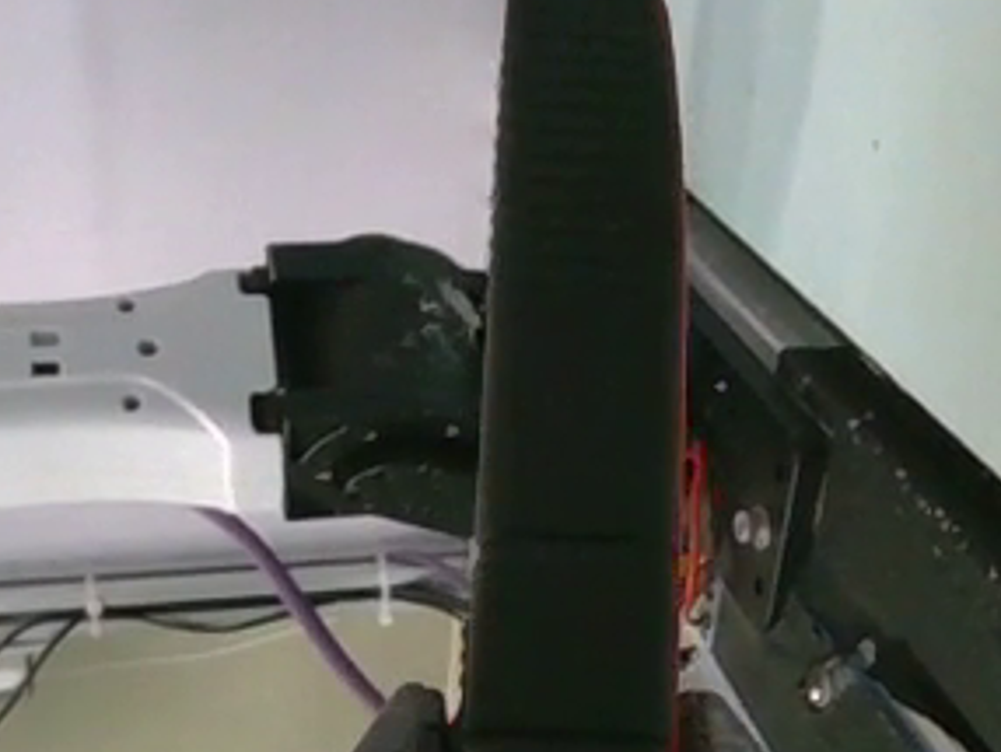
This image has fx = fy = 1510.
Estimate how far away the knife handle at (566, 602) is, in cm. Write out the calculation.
True size ≈ 1.6 cm
Endpoints: (474, 600), (677, 606)
Apparent size = √((677 − 474)² + (606 − 600)²) = 203 px
Distance from the camera = focal length × true size / apparent size = 1510 × 1.6 / 203 = 11.9 cm
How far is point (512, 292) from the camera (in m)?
0.125
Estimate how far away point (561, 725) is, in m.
0.114
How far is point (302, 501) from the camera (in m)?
0.475
